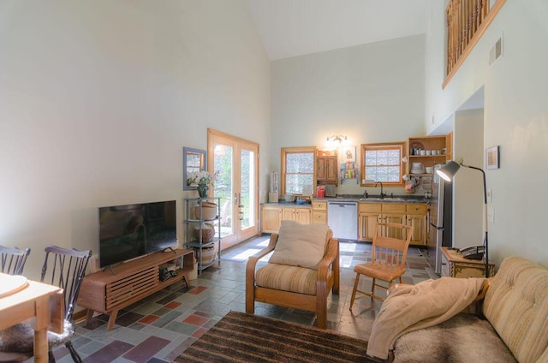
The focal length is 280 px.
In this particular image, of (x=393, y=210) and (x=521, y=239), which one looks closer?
(x=521, y=239)

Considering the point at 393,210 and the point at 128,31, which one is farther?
the point at 393,210

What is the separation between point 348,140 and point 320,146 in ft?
2.30

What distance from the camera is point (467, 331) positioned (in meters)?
1.73

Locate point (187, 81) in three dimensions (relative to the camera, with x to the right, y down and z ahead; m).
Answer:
(-1.33, -1.54, 4.30)

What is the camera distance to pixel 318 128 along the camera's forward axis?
702 centimetres

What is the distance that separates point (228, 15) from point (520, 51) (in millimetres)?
4844

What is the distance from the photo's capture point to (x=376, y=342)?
1.81m

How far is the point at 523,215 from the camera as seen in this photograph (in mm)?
2012

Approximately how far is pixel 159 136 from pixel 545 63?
3.83 m

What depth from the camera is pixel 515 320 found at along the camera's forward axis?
5.10ft

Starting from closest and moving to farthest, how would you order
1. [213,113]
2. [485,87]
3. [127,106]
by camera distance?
[485,87]
[127,106]
[213,113]

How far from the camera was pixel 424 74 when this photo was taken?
20.3 ft

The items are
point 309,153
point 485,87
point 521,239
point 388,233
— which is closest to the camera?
point 521,239

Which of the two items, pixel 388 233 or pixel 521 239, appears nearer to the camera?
pixel 521 239

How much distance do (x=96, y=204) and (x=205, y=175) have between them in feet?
5.28

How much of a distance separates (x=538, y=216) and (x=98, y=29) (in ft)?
13.8

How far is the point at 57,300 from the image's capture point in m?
1.61

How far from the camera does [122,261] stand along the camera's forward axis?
9.56ft

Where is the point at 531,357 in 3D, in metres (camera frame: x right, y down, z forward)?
(1.26, 0.86, 1.36)

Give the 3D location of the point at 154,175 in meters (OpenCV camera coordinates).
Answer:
(-1.59, -0.07, 3.70)

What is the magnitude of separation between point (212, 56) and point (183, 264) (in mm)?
3530

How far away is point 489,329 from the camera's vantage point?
175 centimetres
